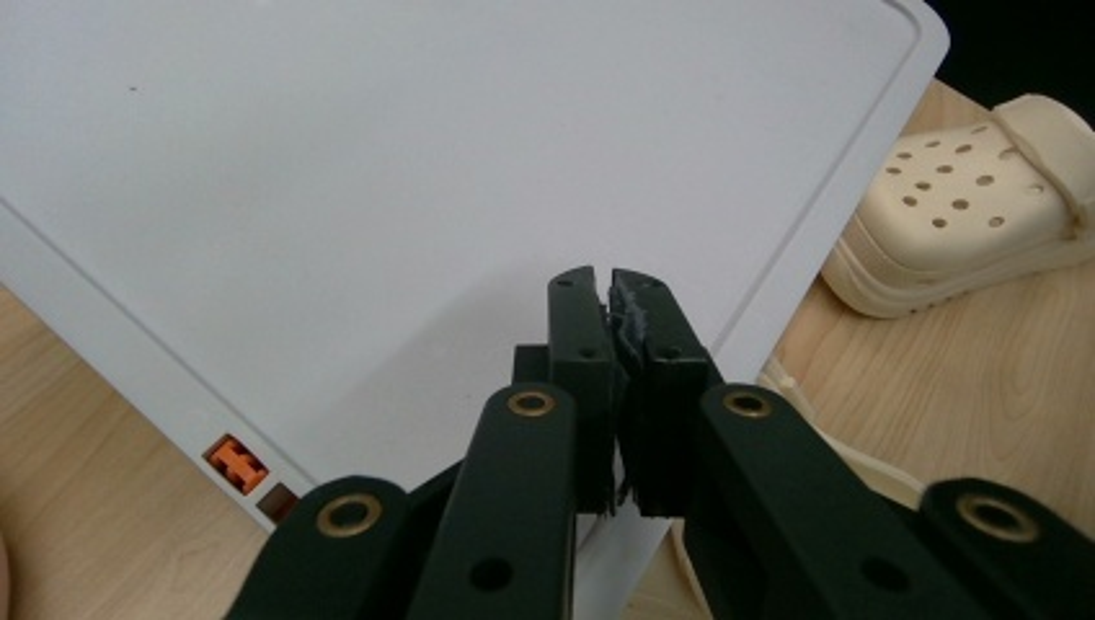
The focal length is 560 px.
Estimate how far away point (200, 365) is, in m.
0.10
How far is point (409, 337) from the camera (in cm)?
10.8
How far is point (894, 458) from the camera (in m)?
0.30
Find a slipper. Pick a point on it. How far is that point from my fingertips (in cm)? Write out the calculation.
Where the fingertips would meet: pixel (597, 320), depth ≈ 11.2 cm
Slipper: pixel (974, 213), depth ≈ 30.5 cm
Forward = object depth − fingertip depth = 30.5 − 11.2 = 19.3 cm
Right of the fingertips ≈ 22.5 cm
Down from the fingertips ≈ -5.5 cm
Total distance = √(forward² + right² + down²) = √(19.3² + 22.5² + (-5.5)²) = 30.1 cm
